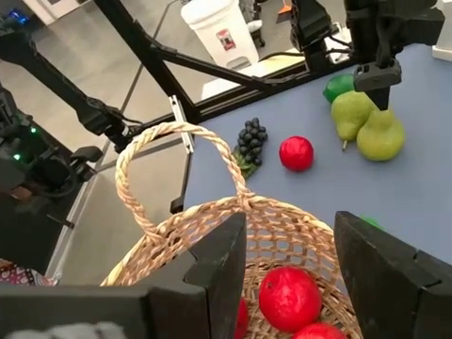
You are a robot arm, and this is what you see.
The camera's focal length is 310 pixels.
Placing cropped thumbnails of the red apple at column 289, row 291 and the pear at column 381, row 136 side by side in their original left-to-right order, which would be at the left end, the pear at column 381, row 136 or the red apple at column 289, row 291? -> The red apple.
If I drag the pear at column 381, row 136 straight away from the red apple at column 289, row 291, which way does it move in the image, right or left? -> Right.
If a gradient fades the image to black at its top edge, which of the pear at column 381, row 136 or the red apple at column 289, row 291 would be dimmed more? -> The pear.
